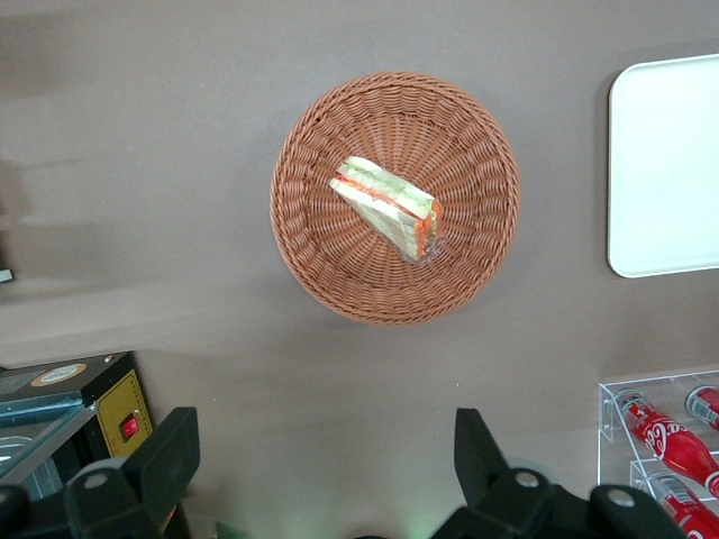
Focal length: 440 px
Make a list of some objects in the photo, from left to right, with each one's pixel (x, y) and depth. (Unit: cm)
black and yellow machine: [61, 419]; 47.3 cm
wrapped sandwich: [410, 218]; 43.6 cm
brown wicker basket: [426, 130]; 53.3 cm
clear plastic bin: [621, 458]; 65.1 cm
white tray: [663, 218]; 56.8 cm
red soda bottle: [680, 449]; 49.6 cm
red soda bottle: [694, 519]; 50.7 cm

